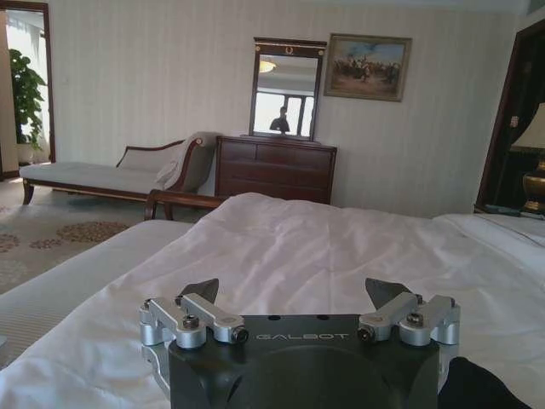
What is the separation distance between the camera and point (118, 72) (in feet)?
11.90

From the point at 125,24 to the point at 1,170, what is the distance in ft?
7.96

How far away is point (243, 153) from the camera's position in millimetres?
3216

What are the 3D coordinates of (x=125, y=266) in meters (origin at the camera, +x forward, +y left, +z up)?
(1.208, 0.536, -0.207)

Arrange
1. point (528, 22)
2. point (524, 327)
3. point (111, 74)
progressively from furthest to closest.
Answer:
1. point (111, 74)
2. point (528, 22)
3. point (524, 327)

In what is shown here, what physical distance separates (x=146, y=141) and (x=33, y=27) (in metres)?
1.96

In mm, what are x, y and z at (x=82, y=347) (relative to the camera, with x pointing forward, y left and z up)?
(474, 273, -197)

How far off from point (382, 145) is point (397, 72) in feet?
2.38

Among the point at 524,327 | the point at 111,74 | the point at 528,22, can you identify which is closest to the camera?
the point at 524,327

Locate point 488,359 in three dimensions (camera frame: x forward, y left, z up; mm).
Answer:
(600, -387, -271)

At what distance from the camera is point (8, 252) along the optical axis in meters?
2.21

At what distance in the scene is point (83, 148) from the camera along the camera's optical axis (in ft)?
12.67

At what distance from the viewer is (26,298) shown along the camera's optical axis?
94.7cm

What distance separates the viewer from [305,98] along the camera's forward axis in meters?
3.46

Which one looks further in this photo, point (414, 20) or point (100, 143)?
point (100, 143)

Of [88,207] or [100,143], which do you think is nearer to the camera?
[88,207]

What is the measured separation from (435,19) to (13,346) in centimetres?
387.3

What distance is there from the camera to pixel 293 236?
3.764 feet

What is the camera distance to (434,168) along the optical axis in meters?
3.47

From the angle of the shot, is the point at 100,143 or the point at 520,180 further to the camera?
the point at 100,143

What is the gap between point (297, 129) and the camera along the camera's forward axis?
353.8 cm

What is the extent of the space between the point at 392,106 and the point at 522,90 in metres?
1.15

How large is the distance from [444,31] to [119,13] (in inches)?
129.76
